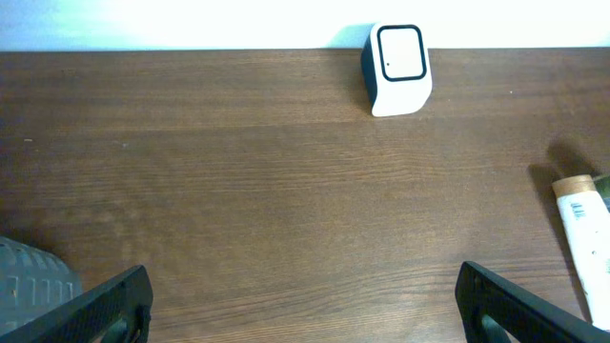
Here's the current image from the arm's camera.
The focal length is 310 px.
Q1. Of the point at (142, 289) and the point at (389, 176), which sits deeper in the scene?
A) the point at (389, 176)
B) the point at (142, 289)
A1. A) the point at (389, 176)

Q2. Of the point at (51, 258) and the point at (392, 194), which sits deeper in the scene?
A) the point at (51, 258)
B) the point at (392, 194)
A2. B) the point at (392, 194)

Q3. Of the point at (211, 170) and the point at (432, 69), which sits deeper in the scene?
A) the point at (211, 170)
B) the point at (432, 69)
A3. B) the point at (432, 69)

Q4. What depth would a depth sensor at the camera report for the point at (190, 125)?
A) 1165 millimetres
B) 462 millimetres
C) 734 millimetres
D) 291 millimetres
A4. B) 462 millimetres

